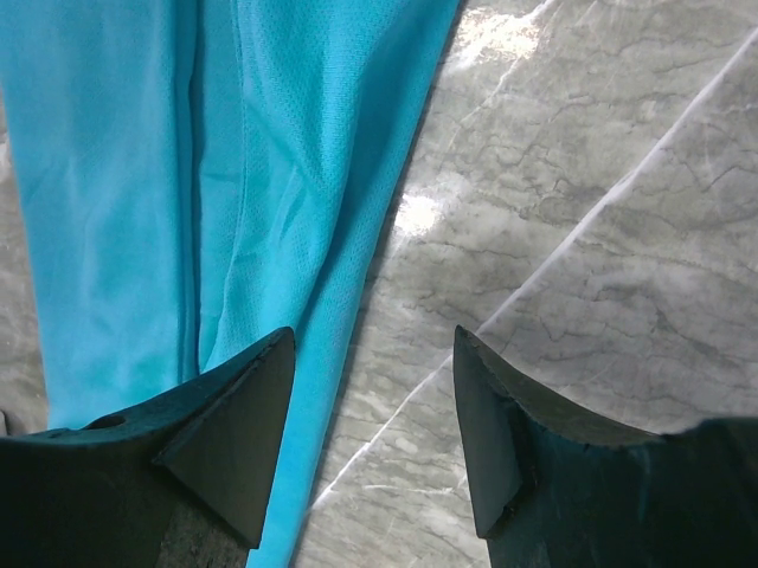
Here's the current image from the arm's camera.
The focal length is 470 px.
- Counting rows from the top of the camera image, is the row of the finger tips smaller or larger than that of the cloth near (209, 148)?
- The row number is larger for the finger tips.
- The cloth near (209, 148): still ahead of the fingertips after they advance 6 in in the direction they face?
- no
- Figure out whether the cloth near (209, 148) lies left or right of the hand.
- Easy: left.
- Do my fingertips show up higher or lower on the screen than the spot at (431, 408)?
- In the image, the fingertips appear higher than the spot at (431, 408).
